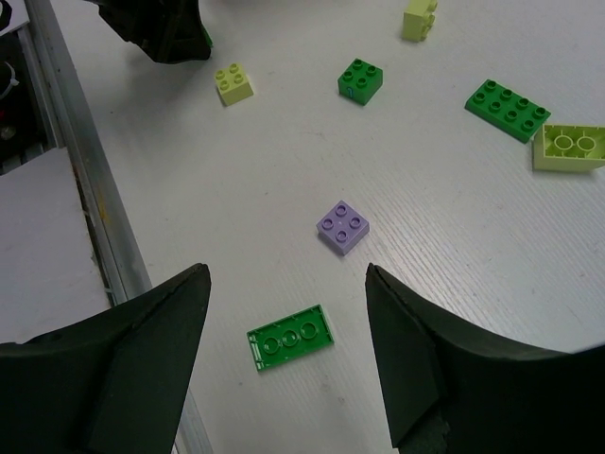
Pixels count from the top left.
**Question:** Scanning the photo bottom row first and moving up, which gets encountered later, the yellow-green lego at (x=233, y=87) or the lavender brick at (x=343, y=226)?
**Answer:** the yellow-green lego

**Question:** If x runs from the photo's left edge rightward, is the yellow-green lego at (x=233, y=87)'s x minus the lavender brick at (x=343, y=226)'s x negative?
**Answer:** yes

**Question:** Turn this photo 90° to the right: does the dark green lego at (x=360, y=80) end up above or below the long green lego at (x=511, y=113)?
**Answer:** above

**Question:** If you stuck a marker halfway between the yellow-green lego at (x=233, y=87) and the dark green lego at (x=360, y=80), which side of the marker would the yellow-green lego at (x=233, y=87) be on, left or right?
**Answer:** left

